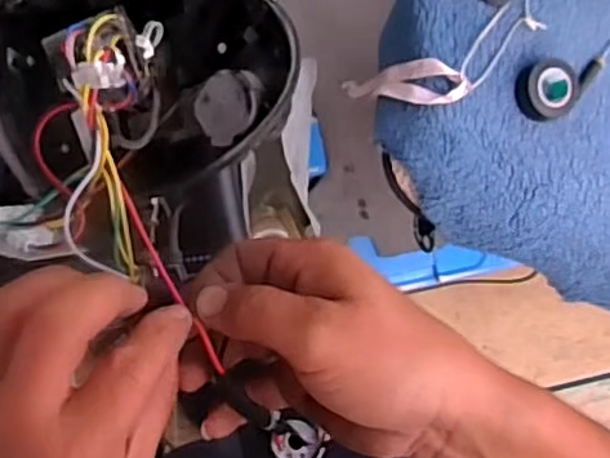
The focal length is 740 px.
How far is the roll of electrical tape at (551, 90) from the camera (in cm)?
74.3
